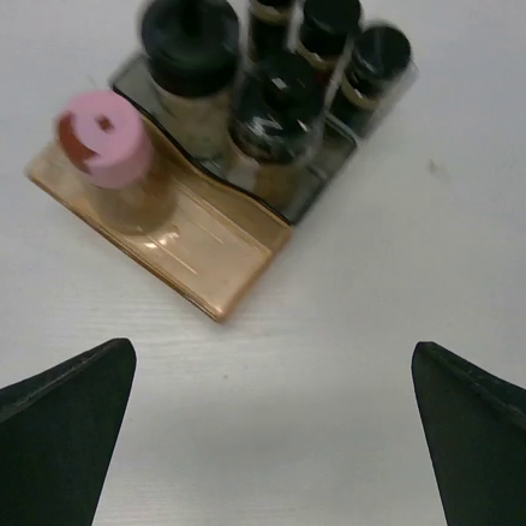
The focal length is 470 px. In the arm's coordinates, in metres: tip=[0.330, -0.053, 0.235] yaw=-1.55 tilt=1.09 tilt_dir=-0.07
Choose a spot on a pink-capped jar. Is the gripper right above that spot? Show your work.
Pink-capped jar: pixel (105, 138)
Going straight down, the gripper lands at: (236, 374)
Gap right in the picture: about -0.082 m
Gap up in the picture: about 0.124 m
Picture right, in the arm's axes = (cos(yaw), sin(yaw)) = (cos(-1.55), sin(-1.55)) = (0.021, -1.000)
Picture up, in the arm's axes = (-sin(yaw), cos(yaw)) = (1.000, 0.021)
Move = gap right * picture right + gap up * picture up = -0.082 * (0.021, -1.000) + 0.124 * (1.000, 0.021) = (0.122, 0.085) m
New position = tip + move = (0.330, -0.053) + (0.122, 0.085) = (0.452, 0.032) m
Length of the move = sqrt(0.122^2 + 0.085^2) = 0.149 m
Lined up (within 0.02 m)? 0.149 >= 0.02, so no
